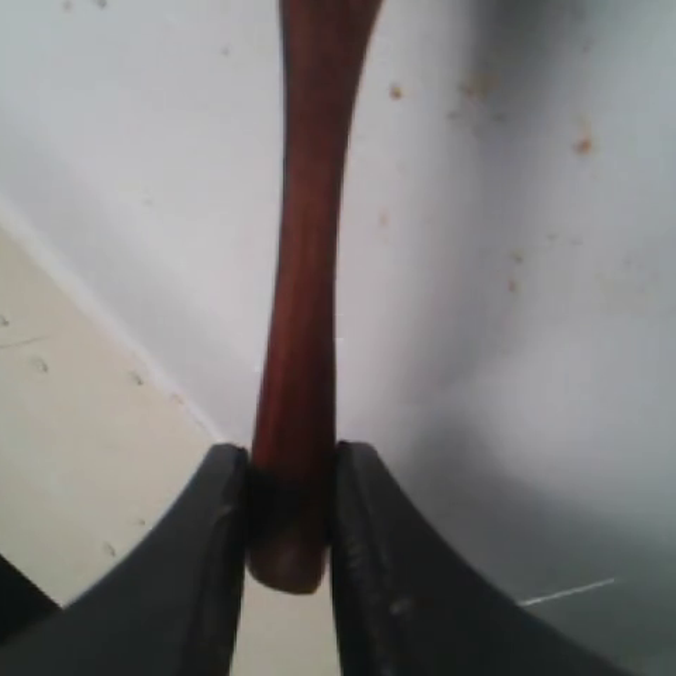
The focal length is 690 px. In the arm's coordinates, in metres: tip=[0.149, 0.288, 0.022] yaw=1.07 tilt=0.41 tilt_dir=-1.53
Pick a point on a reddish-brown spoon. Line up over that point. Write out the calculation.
Reddish-brown spoon: at (324, 31)
Spot straight below the gripper: (293, 493)
Gap right in the picture ~ -0.002 m
Gap up in the picture ~ 0.073 m
Picture right, in the arm's axes = (cos(yaw), sin(yaw)) = (cos(1.07), sin(1.07)) = (0.480, 0.877)
Picture up, in the arm's axes = (-sin(yaw), cos(yaw)) = (-0.877, 0.480)
Move = gap right * picture right + gap up * picture up = -0.002 * (0.480, 0.877) + 0.073 * (-0.877, 0.480) = (-0.065, 0.033) m
Goal = tip + move = (0.149, 0.288) + (-0.065, 0.033) = (0.084, 0.321) m
Length of the move = sqrt((-0.065)**2 + 0.033**2) = 0.073 m
Lined up before moving (within 0.02 m)? 0.073 >= 0.02, so no
